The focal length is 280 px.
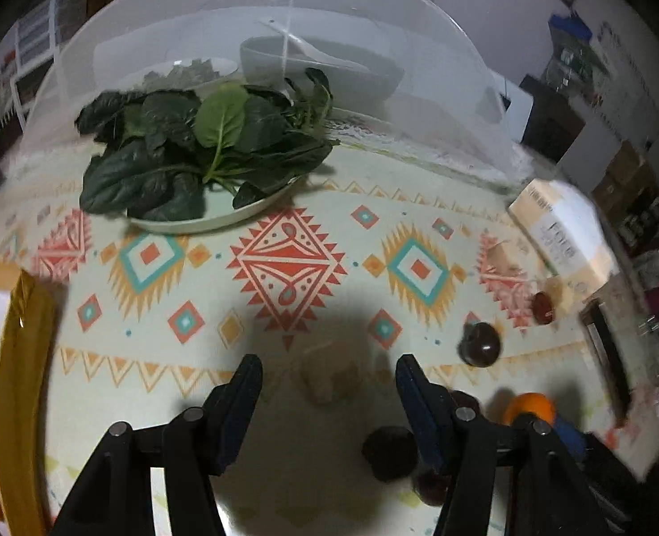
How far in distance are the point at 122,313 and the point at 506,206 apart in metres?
0.382

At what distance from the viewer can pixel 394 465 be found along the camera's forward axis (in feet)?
0.313

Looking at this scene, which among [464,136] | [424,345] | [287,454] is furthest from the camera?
[464,136]

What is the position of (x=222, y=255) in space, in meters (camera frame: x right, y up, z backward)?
(-0.066, 0.008, -0.161)

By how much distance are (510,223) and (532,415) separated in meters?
0.227

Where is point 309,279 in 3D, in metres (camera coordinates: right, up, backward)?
(-0.012, -0.007, -0.165)

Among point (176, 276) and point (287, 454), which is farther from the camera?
point (176, 276)

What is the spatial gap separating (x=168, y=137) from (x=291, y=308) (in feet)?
0.418

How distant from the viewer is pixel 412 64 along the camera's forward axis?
0.243 meters

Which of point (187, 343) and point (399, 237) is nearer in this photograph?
point (187, 343)

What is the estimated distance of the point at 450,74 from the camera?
0.233 meters

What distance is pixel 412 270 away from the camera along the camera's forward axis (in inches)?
7.32

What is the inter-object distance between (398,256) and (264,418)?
136mm

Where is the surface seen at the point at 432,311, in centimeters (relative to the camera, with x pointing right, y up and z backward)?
(6.8, -2.8, -17.0)

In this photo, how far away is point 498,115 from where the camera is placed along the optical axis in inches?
9.25

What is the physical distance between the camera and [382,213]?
8.34 inches

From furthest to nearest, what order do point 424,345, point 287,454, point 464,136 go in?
point 464,136
point 424,345
point 287,454

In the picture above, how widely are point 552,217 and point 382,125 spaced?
0.667 ft

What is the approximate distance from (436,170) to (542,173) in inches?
14.80

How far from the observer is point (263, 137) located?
14.3 cm

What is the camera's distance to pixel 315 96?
187 millimetres

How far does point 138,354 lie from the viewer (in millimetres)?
116

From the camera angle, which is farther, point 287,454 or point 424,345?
point 424,345
